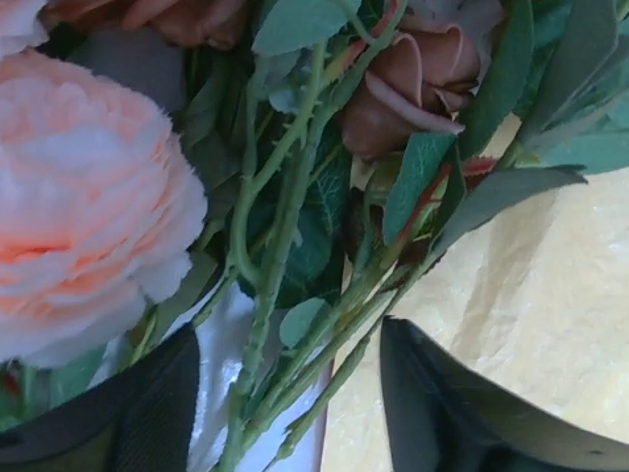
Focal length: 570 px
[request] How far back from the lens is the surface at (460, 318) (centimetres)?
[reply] About 20.7 cm
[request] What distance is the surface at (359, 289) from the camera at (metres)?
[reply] About 0.172 m
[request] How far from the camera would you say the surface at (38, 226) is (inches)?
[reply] About 3.9 in
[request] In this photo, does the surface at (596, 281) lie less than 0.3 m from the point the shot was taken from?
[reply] Yes
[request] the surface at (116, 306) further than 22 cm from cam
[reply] No
